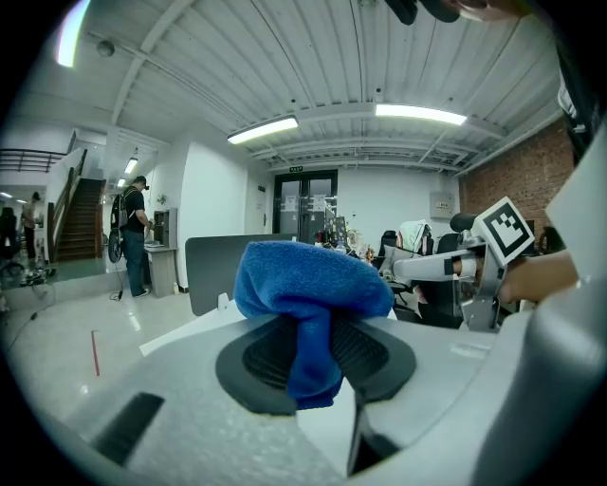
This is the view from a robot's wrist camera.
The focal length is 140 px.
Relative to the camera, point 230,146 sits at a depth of 2384 millimeters.
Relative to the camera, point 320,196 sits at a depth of 3829 millimeters.
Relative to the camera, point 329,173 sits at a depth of 3657 millimeters.
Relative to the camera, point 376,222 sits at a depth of 3296 millimeters.
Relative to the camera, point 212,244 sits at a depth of 389 millimeters.
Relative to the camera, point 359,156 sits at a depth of 2958 millimeters.
